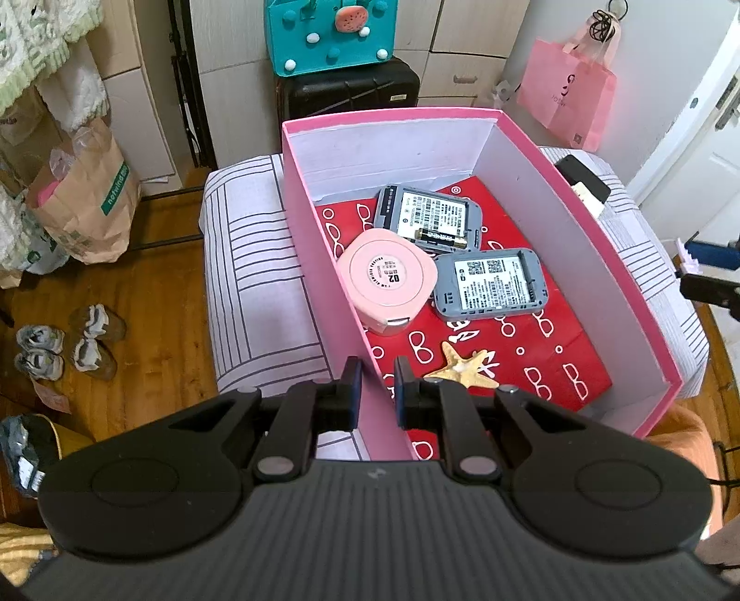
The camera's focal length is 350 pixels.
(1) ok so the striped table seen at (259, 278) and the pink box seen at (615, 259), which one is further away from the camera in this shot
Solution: the striped table
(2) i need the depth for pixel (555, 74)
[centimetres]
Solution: ~79.6 cm
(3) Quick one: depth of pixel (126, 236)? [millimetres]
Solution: ~806 mm
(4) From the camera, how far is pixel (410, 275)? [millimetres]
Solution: ~265 mm
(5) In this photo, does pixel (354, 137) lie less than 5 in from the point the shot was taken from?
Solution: no
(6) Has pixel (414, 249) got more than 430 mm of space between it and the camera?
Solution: no
